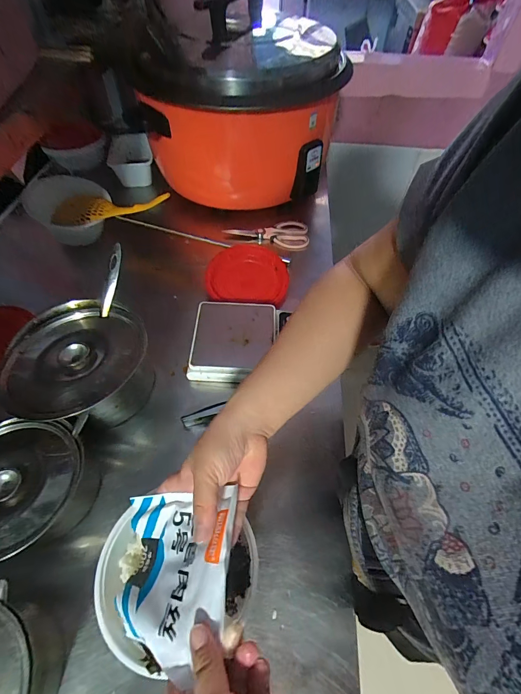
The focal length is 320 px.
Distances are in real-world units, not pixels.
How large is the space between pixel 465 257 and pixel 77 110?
1277mm

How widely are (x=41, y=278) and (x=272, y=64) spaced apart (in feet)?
2.491

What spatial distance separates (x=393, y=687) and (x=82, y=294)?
3.105 ft

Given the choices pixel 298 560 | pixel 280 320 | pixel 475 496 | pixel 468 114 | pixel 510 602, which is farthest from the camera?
pixel 468 114

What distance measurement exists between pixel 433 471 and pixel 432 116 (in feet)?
3.662

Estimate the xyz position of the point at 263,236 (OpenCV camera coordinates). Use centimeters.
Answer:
(0.8, -26.2, 76.3)

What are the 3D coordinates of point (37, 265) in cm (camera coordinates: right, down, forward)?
(-60.6, -22.1, 86.9)

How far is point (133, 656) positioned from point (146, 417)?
0.917 ft

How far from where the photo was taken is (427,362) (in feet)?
0.643

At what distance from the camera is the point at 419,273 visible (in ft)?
0.671

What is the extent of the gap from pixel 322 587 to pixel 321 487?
0.122 metres

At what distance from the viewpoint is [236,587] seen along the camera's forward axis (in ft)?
1.098

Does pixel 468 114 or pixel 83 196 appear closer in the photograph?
pixel 83 196

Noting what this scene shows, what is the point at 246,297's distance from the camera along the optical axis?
647mm

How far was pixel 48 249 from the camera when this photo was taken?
88.4cm

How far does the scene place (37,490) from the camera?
382 millimetres

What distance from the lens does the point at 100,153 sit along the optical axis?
0.834 meters

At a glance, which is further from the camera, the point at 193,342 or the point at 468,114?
the point at 468,114

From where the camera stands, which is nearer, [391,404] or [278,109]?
[391,404]

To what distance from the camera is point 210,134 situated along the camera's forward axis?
0.662 metres

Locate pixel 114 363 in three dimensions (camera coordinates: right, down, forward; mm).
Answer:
(-200, 22, 437)

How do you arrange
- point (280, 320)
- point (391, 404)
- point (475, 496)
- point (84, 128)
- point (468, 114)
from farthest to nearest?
point (84, 128)
point (468, 114)
point (280, 320)
point (391, 404)
point (475, 496)

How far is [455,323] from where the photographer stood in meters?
0.184
